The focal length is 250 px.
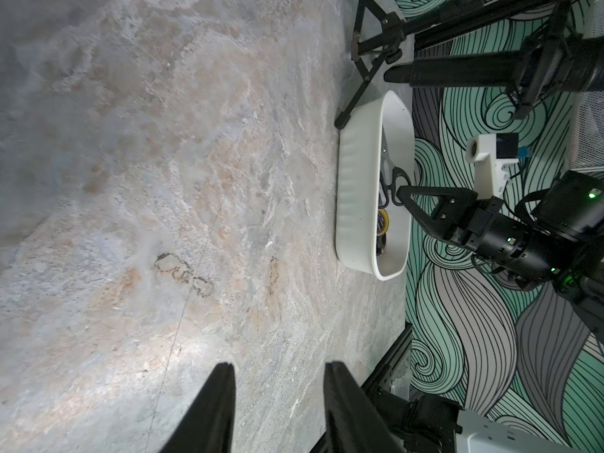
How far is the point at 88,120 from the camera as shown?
140 millimetres

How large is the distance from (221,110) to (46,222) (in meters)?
0.14

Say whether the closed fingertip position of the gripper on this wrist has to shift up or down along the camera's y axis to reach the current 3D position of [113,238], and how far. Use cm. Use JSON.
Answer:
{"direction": "up", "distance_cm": 4.5}

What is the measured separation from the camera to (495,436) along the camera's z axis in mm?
404

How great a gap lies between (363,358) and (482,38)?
28.87 inches

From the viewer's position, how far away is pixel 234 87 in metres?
0.23

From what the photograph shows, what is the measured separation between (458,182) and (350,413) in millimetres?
750

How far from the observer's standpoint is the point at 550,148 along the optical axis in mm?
601

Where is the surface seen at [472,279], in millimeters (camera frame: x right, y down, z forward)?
(432, 127, 691)

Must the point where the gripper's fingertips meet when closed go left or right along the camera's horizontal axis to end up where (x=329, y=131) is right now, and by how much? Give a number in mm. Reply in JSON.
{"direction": "right", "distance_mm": 45}

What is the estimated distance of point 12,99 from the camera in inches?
4.53

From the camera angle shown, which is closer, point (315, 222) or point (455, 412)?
point (315, 222)

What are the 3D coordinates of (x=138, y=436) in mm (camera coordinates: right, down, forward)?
(-117, 140, 169)

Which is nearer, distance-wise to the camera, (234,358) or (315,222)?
(234,358)

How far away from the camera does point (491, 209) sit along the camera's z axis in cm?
33.4

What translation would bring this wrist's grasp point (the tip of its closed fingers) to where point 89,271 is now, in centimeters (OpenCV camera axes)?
(-12.1, -2.7, 4.9)

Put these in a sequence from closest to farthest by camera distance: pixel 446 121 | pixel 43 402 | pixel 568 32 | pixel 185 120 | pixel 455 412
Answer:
1. pixel 43 402
2. pixel 185 120
3. pixel 568 32
4. pixel 455 412
5. pixel 446 121

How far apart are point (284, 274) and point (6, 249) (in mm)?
221

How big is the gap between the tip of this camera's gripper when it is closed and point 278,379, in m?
0.23

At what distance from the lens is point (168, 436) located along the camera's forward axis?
18.6cm

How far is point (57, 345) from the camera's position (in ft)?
0.43

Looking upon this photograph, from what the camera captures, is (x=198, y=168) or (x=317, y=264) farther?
(x=317, y=264)

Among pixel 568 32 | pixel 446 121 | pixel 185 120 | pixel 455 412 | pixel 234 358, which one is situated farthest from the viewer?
pixel 446 121

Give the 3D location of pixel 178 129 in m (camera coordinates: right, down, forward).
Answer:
(-0.094, -0.068, 0.184)

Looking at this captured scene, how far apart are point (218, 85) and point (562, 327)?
820mm

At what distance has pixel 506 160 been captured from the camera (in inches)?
13.96

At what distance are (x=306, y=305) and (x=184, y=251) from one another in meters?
0.19
